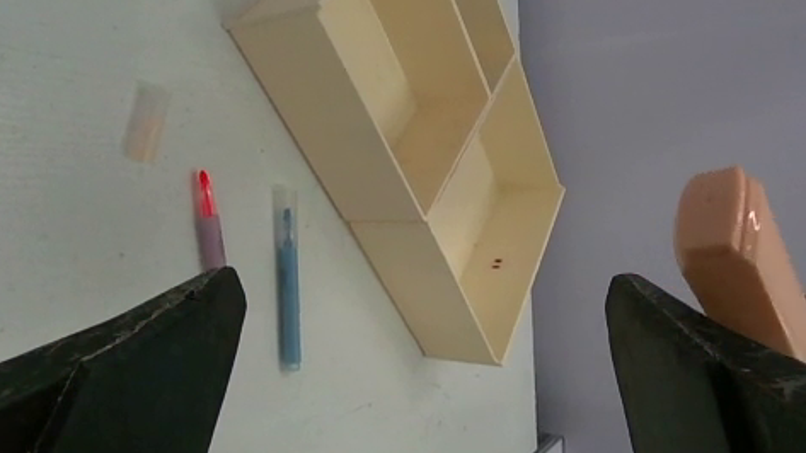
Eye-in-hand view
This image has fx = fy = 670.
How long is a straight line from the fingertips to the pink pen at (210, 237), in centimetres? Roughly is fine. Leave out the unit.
27
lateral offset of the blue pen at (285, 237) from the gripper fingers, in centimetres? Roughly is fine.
left: 10
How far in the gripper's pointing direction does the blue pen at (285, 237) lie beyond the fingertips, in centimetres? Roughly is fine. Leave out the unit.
18
